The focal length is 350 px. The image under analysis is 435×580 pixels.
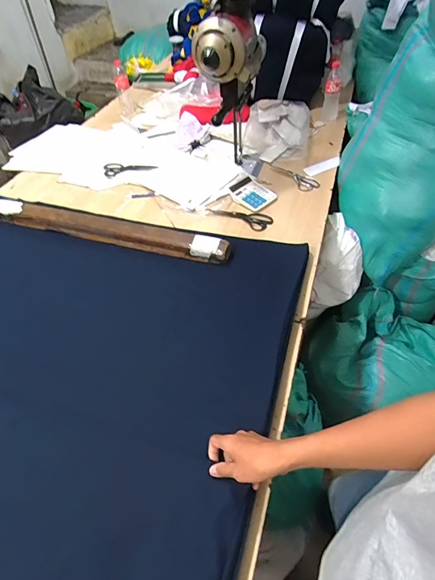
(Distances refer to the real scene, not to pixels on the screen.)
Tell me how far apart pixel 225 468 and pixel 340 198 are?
3.168 feet

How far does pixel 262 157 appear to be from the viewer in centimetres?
132.8

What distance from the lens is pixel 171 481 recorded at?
611 millimetres

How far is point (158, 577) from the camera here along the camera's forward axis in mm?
549

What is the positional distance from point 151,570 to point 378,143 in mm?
1219

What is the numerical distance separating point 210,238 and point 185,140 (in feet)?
2.20

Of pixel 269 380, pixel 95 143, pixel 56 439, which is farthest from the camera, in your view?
pixel 95 143

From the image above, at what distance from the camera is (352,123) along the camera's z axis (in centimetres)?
153.0

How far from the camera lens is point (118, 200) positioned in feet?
4.01

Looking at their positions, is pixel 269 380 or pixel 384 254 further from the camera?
pixel 384 254

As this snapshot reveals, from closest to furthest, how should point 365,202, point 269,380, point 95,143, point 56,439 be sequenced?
point 56,439 → point 269,380 → point 365,202 → point 95,143

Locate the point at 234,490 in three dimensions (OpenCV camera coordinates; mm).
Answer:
(29, 344, 597)

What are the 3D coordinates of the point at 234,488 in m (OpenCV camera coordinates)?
(0.030, 0.340, 0.597)

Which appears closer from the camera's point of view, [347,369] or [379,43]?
[347,369]

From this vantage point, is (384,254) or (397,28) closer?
(384,254)

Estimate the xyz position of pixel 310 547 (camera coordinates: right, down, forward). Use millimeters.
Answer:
(292, 808, 1093)

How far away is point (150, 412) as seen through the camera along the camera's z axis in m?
0.68

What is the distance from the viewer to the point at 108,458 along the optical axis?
63.0 centimetres

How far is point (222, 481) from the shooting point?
603mm

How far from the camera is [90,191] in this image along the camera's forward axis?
1254 millimetres

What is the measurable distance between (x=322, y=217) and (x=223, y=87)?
498 mm

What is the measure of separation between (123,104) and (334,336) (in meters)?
1.41

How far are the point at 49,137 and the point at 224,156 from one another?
31.67 inches
